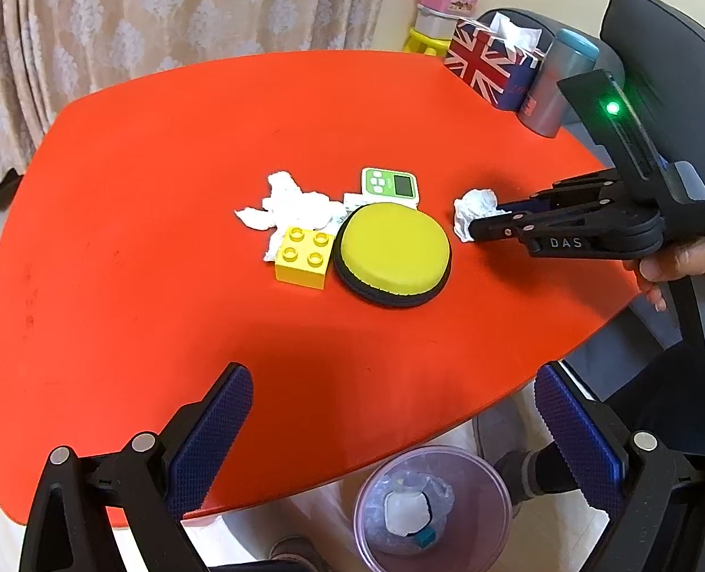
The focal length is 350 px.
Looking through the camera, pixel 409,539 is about 18.4 inches away.
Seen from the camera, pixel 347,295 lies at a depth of 8.7 inches.
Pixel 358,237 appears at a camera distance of 8.5 inches.
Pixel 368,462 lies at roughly 6.5 inches from the camera.
